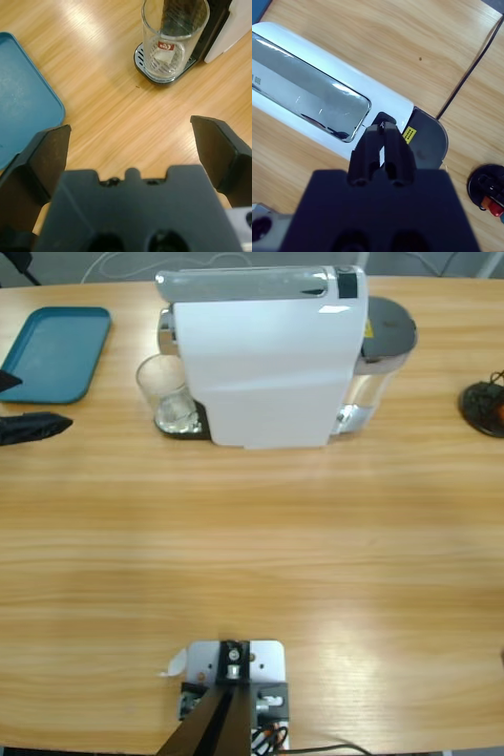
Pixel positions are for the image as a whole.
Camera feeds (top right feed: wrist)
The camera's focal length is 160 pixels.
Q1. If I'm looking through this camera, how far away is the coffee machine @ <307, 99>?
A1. Somewhere near 15.4 centimeters.

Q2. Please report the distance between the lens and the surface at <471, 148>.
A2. That's 36.9 centimeters.

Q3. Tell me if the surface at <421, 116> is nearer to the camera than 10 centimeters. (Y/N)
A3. N

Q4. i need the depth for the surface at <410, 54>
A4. That's 36.8 centimeters.

